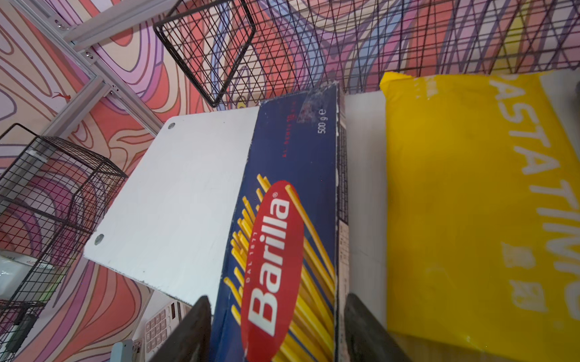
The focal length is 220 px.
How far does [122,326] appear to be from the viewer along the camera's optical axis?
58.3 cm

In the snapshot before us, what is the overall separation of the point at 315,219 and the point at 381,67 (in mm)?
325

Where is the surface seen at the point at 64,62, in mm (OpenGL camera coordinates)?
(-486, 240, -443)

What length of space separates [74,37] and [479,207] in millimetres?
669

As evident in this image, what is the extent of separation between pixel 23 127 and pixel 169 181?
0.384m

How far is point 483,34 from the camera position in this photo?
0.298m

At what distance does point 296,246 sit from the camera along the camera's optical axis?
4.43 inches

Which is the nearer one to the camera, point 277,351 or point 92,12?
point 277,351

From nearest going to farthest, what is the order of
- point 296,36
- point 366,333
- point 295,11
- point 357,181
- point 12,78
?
point 366,333 → point 357,181 → point 295,11 → point 296,36 → point 12,78

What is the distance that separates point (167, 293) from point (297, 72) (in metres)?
0.367

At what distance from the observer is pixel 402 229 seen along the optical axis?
0.116 m

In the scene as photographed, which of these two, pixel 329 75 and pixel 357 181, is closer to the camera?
pixel 357 181

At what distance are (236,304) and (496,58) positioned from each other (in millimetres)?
416

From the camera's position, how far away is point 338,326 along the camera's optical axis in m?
0.093

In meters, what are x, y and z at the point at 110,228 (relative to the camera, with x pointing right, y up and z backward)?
(-0.202, -0.050, -0.238)

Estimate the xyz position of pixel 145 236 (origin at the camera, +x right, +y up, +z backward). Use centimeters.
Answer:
(-14.5, -5.2, -21.4)

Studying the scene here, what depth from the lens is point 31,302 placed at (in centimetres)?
31.4

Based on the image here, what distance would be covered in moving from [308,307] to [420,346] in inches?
1.78

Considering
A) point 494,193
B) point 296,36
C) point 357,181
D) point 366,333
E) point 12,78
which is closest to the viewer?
point 366,333

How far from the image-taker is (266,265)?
111 millimetres

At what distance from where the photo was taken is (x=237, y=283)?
0.112 meters

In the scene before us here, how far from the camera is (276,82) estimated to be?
1.400ft
